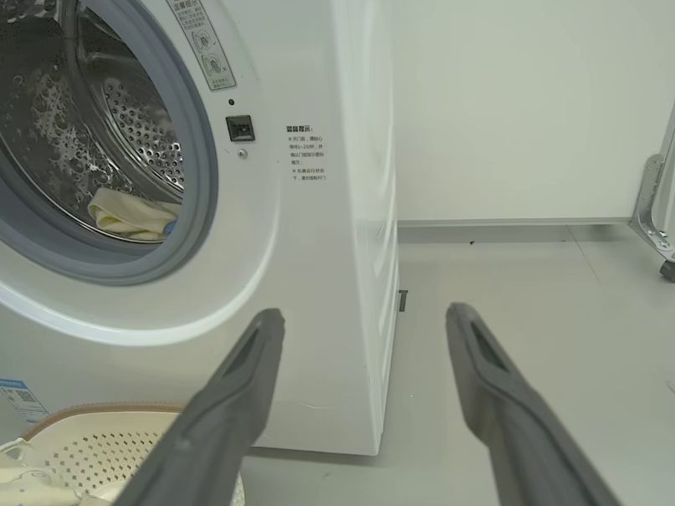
- the white panel at (544, 90) z distance from camera: 86 centimetres.
- the point at (17, 314) z distance from camera: 54 centimetres.
- the point at (454, 251) z distance from camera: 105 centimetres.
- the point at (304, 176) z distance from camera: 36 centimetres.
- the point at (349, 238) z distance from camera: 39 centimetres.
- the point at (59, 285) z distance from camera: 53 centimetres.
